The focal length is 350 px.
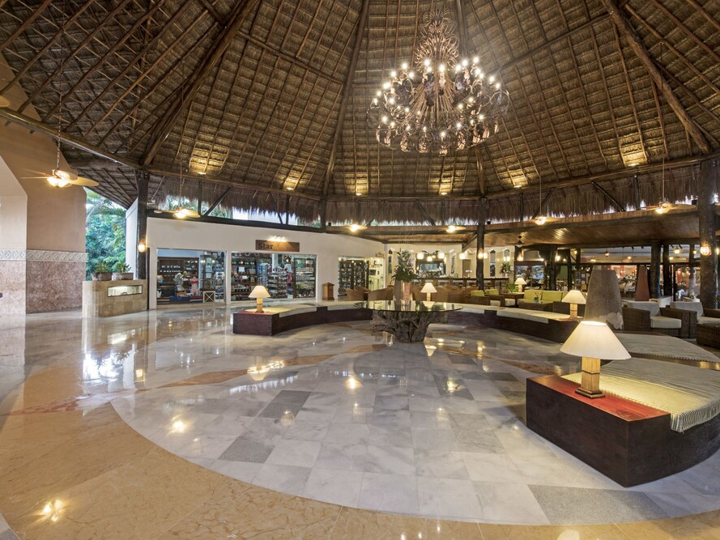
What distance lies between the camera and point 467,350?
657 cm

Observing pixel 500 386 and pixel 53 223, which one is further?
pixel 53 223

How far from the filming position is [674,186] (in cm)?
1123

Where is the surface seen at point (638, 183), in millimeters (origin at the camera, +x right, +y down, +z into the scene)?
(9118, -2837, 11805)

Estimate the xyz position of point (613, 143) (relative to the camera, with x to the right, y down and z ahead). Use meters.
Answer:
(7.91, -3.95, 11.24)

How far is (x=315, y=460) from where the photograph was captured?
2714 mm

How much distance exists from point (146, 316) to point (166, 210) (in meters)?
4.13

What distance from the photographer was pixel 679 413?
8.29 ft

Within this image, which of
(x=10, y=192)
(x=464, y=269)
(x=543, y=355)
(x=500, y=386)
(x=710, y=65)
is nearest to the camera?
(x=500, y=386)

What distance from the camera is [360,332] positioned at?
27.6ft

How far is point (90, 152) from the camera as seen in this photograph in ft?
35.4

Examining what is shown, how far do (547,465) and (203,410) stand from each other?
3.17 metres

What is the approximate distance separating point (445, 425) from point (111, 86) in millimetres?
10088

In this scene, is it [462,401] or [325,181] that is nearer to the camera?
[462,401]

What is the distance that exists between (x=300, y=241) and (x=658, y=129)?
40.8ft

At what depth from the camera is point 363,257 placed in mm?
17334

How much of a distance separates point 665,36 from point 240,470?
470 inches

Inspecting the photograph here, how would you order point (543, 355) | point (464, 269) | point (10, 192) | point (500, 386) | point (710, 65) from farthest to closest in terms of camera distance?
1. point (464, 269)
2. point (10, 192)
3. point (710, 65)
4. point (543, 355)
5. point (500, 386)

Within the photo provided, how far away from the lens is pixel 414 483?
2.44 metres

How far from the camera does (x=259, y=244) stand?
46.4 ft

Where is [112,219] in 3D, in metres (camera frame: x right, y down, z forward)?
(-15.94, -3.21, 22.47)

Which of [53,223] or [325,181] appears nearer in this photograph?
[53,223]

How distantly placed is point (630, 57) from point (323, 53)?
8.31 m
